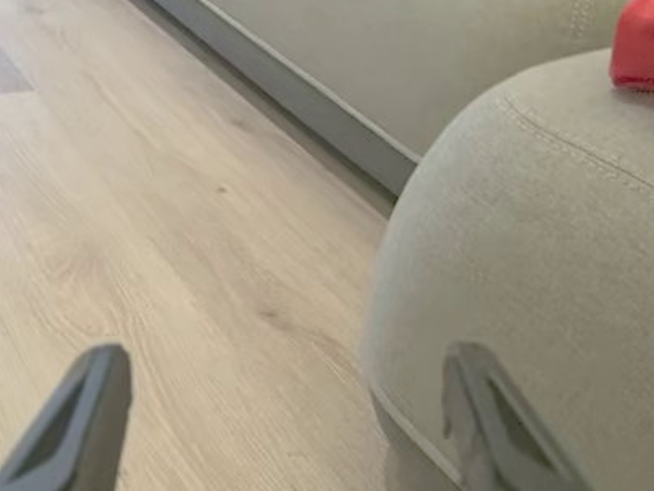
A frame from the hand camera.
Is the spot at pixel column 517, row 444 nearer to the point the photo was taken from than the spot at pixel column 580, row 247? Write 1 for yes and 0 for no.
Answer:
1
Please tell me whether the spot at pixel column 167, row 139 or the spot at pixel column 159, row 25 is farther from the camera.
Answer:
spot at pixel column 159, row 25
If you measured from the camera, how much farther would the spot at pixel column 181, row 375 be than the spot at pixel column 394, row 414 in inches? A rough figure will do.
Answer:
7
